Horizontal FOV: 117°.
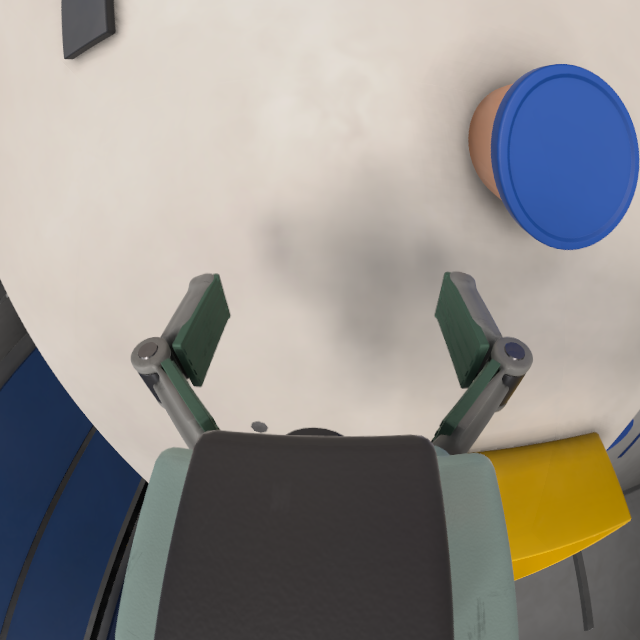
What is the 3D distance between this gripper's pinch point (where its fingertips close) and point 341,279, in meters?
0.10

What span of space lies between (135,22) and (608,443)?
2.646 ft

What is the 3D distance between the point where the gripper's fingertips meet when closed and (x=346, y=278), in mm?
98

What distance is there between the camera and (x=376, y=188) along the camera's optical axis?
189 millimetres

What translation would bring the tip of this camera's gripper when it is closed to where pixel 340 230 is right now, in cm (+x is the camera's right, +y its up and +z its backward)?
(0.9, 5.0, -7.4)

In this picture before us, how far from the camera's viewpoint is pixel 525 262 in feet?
0.67

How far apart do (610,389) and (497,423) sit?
0.577 ft

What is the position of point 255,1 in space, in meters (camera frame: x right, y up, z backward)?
(-0.040, 0.197, -0.118)

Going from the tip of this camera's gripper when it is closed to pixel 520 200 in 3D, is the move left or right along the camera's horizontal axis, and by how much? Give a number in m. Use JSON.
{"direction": "right", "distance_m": 0.093}

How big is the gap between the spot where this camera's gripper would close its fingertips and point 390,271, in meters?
0.10

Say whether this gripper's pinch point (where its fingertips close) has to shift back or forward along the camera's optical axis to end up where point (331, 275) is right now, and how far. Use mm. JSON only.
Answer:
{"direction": "forward", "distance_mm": 95}

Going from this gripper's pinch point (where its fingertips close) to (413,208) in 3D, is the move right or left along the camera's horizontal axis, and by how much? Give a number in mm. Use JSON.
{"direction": "right", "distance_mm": 58}

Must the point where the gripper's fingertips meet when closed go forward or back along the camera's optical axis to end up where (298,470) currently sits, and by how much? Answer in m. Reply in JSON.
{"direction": "back", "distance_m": 0.103}

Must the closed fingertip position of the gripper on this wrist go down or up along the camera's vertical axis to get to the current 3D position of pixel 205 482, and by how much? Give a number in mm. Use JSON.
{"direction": "down", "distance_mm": 31}

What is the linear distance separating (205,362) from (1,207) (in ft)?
1.20

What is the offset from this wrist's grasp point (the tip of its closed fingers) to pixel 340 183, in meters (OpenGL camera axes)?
(0.008, 0.077, -0.054)

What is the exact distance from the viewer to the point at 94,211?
211 mm

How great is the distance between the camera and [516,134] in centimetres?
10.5

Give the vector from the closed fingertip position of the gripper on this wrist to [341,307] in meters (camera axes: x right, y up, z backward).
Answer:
(0.012, -0.002, -0.111)

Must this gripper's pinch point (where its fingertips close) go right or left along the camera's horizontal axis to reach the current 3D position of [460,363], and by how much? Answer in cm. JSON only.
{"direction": "right", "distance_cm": 4.7}
